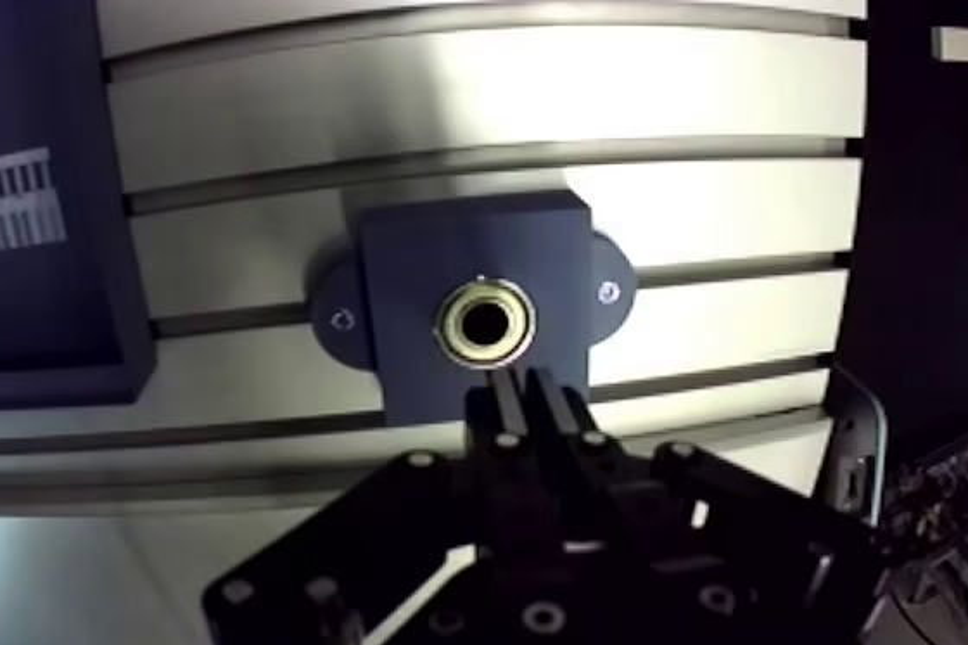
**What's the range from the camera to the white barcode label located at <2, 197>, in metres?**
0.210 m.

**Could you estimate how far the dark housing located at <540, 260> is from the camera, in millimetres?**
212 mm.

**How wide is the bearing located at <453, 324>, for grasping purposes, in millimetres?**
33 mm.

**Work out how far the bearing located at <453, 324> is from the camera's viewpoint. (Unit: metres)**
0.220 m.

